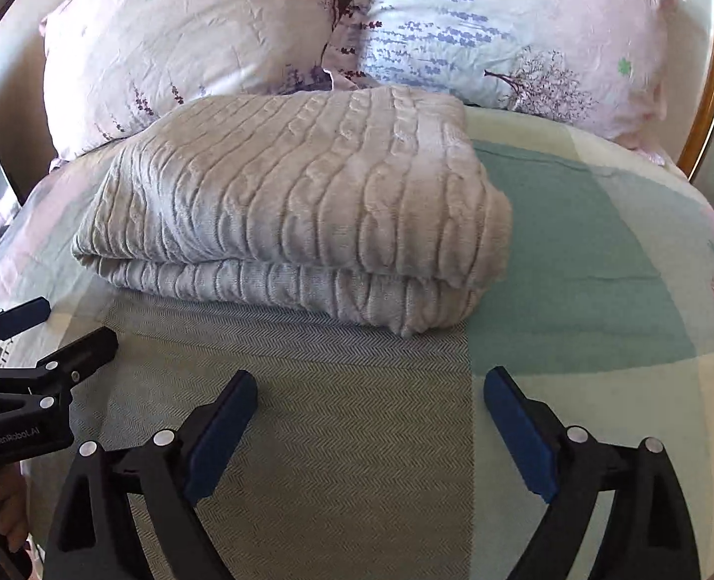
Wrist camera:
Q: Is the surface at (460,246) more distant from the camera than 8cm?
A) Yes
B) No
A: A
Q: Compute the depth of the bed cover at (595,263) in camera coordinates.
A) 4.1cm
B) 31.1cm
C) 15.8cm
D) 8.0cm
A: C
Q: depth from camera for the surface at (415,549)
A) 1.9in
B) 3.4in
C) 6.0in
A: B
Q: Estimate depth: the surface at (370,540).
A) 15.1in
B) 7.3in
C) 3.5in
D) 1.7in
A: C
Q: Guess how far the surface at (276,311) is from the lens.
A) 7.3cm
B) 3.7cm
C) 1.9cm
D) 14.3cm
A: D
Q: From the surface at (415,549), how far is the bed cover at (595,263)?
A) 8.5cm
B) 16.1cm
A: B
